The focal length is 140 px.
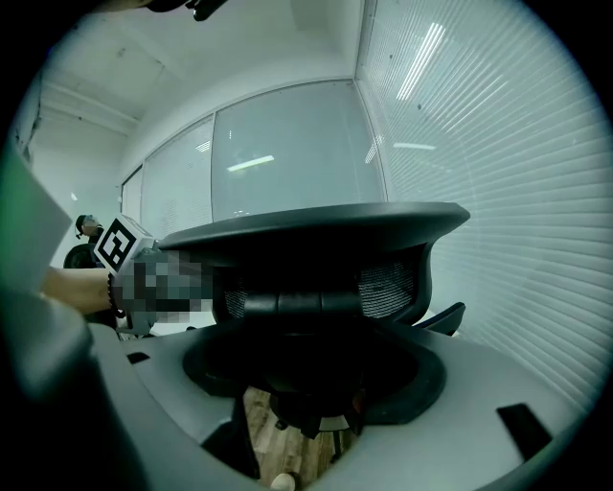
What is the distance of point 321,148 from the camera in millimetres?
874

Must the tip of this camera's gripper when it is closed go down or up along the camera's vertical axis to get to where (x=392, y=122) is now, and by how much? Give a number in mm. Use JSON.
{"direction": "up", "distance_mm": 705}

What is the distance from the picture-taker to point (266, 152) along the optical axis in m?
0.92

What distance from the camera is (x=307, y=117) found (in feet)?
2.84

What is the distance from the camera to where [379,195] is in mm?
856

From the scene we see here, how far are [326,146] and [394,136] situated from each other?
442mm

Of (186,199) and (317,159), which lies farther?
(186,199)

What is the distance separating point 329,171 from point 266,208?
1.577 ft

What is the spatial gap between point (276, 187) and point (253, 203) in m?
0.20

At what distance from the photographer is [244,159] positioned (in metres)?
0.94

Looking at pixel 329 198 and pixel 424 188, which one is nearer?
pixel 424 188

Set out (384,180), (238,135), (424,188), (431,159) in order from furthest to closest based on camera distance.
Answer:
(238,135) > (384,180) > (424,188) > (431,159)

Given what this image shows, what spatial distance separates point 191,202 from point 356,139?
1.39 m

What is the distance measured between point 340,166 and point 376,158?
0.850 feet

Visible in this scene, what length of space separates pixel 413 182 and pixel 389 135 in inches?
13.66

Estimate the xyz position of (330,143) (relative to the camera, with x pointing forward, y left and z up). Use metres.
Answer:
(0.865, -0.151, 0.690)

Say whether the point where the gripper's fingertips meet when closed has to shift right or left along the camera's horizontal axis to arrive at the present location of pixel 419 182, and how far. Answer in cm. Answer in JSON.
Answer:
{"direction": "right", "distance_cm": 48.4}

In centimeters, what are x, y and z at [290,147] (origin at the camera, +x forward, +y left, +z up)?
(89.5, 12.6, 67.9)

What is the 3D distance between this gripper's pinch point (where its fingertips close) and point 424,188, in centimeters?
67.6

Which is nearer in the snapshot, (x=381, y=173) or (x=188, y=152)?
(x=381, y=173)

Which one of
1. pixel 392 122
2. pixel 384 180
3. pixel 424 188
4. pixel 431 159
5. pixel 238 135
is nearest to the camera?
pixel 431 159

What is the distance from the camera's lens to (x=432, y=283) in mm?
487

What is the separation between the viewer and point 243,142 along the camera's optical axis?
92.8 cm

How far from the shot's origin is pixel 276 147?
90.5 cm

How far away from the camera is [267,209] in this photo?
3.072 feet

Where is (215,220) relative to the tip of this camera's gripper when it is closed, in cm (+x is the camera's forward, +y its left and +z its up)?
(88.0, 70.0, 23.9)

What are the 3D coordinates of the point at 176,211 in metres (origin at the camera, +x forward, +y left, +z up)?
(1.034, 1.206, 0.302)
